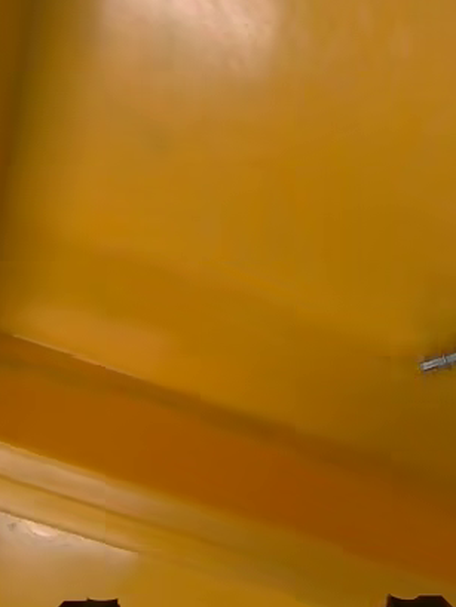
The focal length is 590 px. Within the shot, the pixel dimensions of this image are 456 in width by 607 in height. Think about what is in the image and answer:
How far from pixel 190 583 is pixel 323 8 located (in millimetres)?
271

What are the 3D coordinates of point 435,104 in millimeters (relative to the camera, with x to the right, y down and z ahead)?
(77, -73, 216)

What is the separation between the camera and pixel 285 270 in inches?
9.47

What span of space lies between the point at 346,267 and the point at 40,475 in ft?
0.46

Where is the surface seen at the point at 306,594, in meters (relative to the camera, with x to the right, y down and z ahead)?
(0.030, 0.112, 0.215)

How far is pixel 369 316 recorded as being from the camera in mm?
243

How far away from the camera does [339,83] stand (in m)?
0.22

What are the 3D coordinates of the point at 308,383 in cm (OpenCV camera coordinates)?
(3.6, 3.6, 25.5)

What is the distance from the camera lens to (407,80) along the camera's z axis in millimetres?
214

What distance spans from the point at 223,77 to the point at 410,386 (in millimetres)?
148

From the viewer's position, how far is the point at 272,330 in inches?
9.81

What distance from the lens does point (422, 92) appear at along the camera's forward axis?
0.706 feet

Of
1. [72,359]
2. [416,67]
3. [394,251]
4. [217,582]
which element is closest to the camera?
[416,67]

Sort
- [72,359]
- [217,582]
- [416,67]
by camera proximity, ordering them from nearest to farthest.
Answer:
[416,67], [72,359], [217,582]

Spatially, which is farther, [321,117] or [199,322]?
[199,322]

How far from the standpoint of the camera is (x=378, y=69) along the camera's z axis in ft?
0.70

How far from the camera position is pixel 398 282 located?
0.24 metres

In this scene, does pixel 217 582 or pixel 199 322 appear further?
pixel 217 582

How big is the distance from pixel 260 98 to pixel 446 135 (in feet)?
0.23

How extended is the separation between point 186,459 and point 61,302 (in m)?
0.09

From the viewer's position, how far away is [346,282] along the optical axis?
24.0 centimetres

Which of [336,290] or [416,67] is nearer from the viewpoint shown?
[416,67]

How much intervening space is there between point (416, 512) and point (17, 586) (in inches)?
8.43
